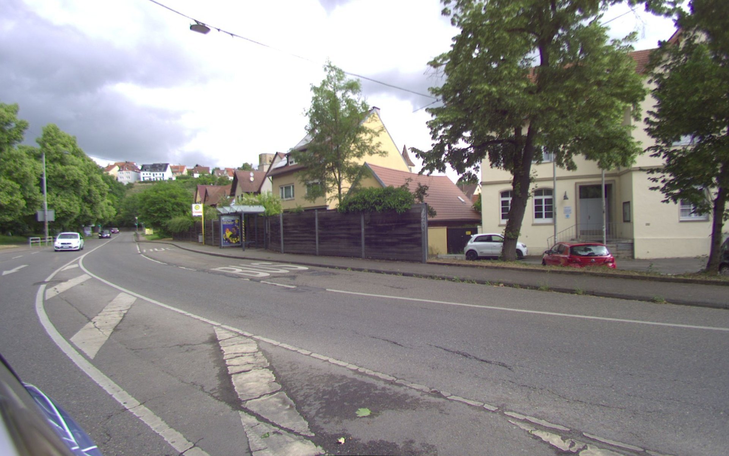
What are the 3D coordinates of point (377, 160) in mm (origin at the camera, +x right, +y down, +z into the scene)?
(1871, -6379, 37718)

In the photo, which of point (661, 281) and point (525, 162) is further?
point (525, 162)

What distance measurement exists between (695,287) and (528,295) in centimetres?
328

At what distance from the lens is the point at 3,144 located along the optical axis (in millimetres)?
36126

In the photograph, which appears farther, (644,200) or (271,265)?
(644,200)

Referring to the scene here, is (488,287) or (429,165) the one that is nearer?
(488,287)

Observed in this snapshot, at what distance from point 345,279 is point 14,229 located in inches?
3052

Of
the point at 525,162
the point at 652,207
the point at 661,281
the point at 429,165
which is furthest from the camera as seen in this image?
the point at 652,207

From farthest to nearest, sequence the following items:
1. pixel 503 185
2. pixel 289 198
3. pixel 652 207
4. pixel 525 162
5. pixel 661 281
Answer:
pixel 289 198 > pixel 503 185 > pixel 652 207 > pixel 525 162 > pixel 661 281

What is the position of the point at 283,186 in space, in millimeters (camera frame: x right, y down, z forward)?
(-7615, -3926, 37978)

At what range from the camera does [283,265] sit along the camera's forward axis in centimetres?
1546

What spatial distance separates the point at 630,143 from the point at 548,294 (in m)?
7.57

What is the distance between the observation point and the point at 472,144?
56.5 feet

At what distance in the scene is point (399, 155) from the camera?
40.5 meters

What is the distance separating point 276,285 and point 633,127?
12.3 m

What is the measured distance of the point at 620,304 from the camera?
6933 millimetres

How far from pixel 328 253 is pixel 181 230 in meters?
30.6

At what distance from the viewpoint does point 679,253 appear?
62.0 feet

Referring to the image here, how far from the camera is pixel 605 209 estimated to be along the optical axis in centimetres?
2301

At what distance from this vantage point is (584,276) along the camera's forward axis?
9.37 meters

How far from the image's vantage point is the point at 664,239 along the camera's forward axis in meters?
19.1

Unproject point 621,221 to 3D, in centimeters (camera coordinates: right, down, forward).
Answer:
(1522, -27, 2192)

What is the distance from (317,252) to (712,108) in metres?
13.8
